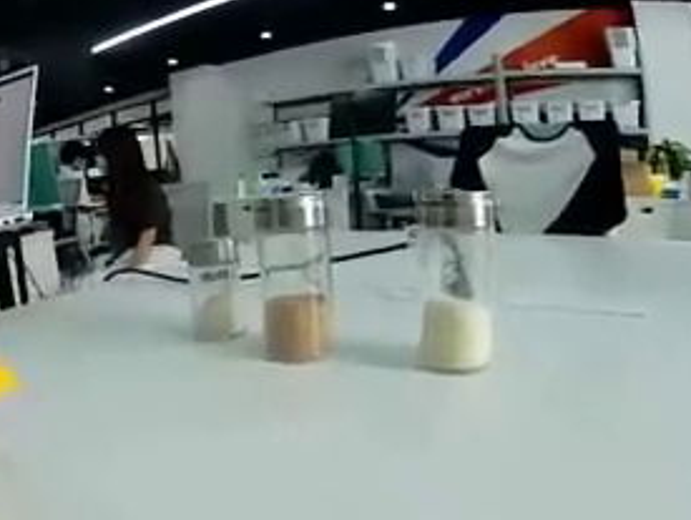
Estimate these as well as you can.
(1) Estimate the distance between the camera and the surface at (x=654, y=300).
1. 1051 millimeters
2. 524 millimeters
Solution: 2. 524 millimeters
(2) What's the camera's distance to the surface at (x=350, y=101)?
1. 3969 millimeters
2. 2315 millimeters
Solution: 1. 3969 millimeters
(3) camera to the surface at (x=614, y=332) longer than camera to the surface at (x=255, y=59)?
1. No
2. Yes
Solution: 1. No
(4) Depth-wise, which is further back, the surface at (x=380, y=468) or the surface at (x=516, y=393)?
1. the surface at (x=516, y=393)
2. the surface at (x=380, y=468)
Solution: 1. the surface at (x=516, y=393)
(5) Estimate how far from the lens the surface at (x=244, y=21) is.
1. 9408 millimeters
2. 3210 millimeters
3. 5495 millimeters
4. 16108 millimeters
Solution: 3. 5495 millimeters
(6) Distance, the surface at (x=244, y=21) to the surface at (x=380, y=468)?
1. 10346 millimeters
2. 6041 millimeters
Solution: 2. 6041 millimeters
